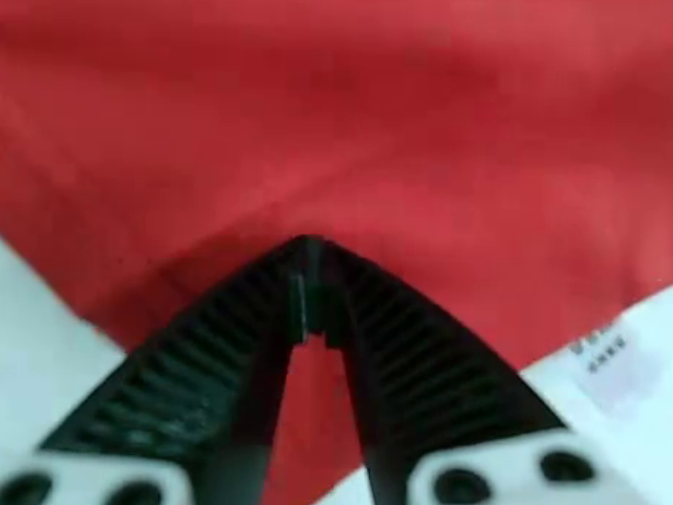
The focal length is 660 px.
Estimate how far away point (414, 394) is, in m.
0.089
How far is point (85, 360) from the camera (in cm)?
14.1
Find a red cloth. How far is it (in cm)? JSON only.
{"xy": [154, 72], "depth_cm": 12.3}
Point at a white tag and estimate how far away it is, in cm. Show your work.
Pixel: (609, 362)
Opposite edges: (584, 392), (639, 341)
Apparent span = √((639 - 584)² + (392 - 341)²) = 75 px
Actual span ≈ 1.7 cm
Depth = focal length · actual span / apparent span = 660 · 1.7 / 75 = 15.0 cm
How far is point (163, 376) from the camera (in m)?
0.092
